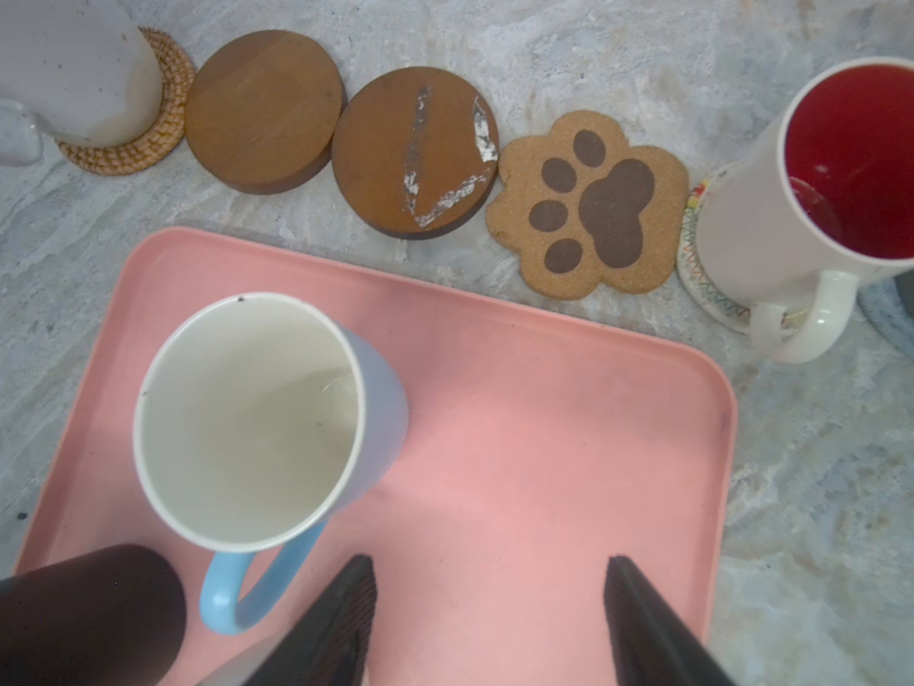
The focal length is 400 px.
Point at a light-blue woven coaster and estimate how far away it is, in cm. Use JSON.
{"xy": [896, 331], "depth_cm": 23.2}
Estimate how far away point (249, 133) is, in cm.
26.7
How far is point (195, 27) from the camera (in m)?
0.30
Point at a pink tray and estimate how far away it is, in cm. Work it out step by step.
Pixel: (533, 426)
Edges: (60, 441), (713, 593)
Size in the image = √((713 − 60)² + (593 − 441)²) = 670 px
Actual size ≈ 38.8 cm
Distance = focal length × actual size / size in the image = 400 × 38.8 / 670 = 23.2 cm
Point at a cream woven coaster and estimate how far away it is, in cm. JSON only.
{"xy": [694, 263], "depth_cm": 24.7}
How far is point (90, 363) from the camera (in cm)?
24.5
